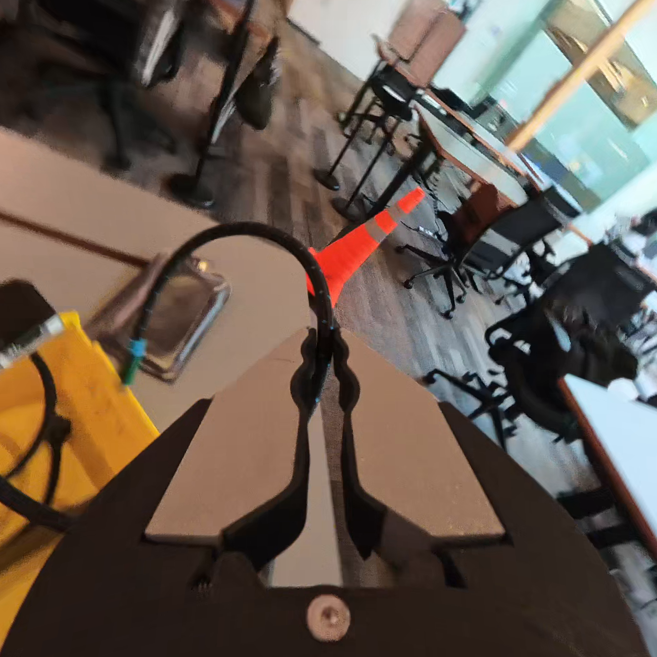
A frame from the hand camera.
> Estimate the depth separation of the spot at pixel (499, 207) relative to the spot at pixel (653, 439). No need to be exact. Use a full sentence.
Relative to the spot at pixel (653, 439), the spot at pixel (499, 207) is further back by 1.1 m.
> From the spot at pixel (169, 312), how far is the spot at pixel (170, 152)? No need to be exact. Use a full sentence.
The distance from the spot at pixel (169, 312) to the spot at pixel (170, 152) is 2.0 m.
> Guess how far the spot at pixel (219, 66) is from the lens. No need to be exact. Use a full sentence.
Measured from the camera, the spot at pixel (219, 66) is 3.4 m away.
